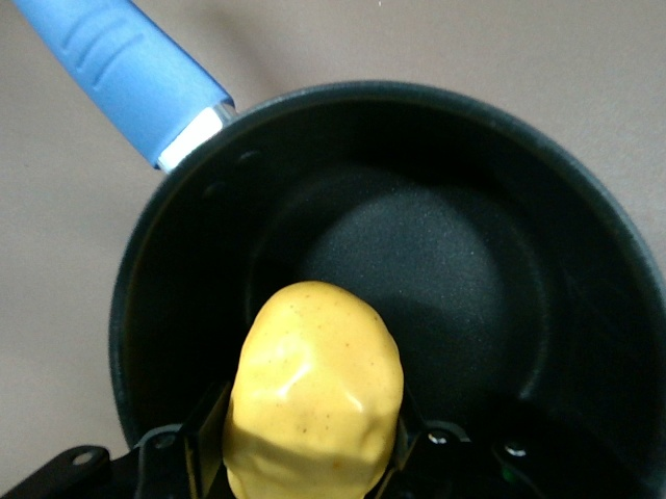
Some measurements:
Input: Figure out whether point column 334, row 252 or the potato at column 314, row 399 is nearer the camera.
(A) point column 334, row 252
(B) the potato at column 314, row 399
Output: B
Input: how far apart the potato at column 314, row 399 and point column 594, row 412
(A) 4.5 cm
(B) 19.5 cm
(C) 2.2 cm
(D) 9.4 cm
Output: D
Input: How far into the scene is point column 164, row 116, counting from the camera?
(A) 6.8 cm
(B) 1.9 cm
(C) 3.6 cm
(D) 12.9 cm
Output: D
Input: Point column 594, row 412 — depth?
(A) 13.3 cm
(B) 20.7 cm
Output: A
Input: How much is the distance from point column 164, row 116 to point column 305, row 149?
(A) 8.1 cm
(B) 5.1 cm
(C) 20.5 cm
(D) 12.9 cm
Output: B
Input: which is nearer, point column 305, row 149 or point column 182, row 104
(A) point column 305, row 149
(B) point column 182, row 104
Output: B
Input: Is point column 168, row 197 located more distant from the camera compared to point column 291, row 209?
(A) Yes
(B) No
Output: B
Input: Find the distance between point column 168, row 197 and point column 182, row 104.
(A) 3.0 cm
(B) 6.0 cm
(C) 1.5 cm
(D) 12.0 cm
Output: A
